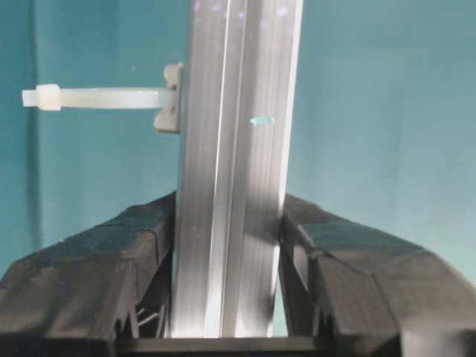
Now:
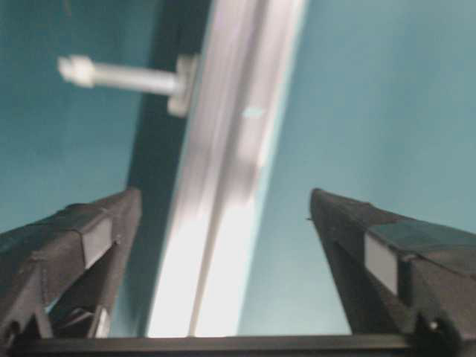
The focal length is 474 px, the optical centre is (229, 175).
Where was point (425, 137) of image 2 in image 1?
[336, 109]
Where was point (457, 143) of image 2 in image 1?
[354, 110]
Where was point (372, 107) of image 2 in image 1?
[304, 97]
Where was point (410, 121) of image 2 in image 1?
[327, 102]
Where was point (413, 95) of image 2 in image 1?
[326, 88]
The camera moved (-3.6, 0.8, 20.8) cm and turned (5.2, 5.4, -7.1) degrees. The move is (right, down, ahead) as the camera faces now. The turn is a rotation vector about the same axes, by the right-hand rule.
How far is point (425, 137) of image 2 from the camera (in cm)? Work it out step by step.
Match in image 1: (336, 109)
Lens distortion: small
Without the rotation = (336, 109) rotated by (-5.2, -5.4, 7.1) degrees = (294, 164)
Parallax in x = 294 - 425 = -131 px
Pixels from centre = 294 - 229 = 65 px
Depth = (focal length · move right - pixels from centre · move ahead) / parallax = (474 · (-3.6) - 65 · 20.8) / (-131) = (-1706.4 - 1352) / (-131) = -3058.4 / (-131) = 23.3 cm
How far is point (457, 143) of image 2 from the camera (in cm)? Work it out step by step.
Match in image 1: (354, 110)
Lens distortion: small
Without the rotation = (354, 110) rotated by (-5.2, -5.4, 7.1) degrees = (311, 167)
Parallax in x = 311 - 457 = -146 px
Pixels from centre = 311 - 229 = 82 px
Depth = (focal length · move right - pixels from centre · move ahead) / parallax = (474 · (-3.6) - 82 · 20.8) / (-146) = (-1706.4 - 1705.6) / (-146) = -3412 / (-146) = 23.4 cm
